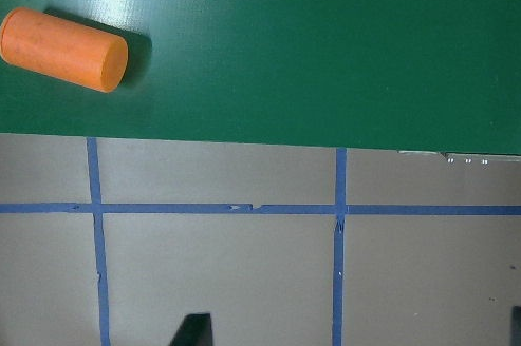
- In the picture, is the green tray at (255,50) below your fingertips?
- No
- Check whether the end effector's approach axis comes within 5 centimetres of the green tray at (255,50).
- No
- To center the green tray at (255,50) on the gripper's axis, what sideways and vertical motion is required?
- 6.7 centimetres to the left and 10.7 centimetres up
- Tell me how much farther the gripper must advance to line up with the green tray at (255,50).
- About 25.1 centimetres
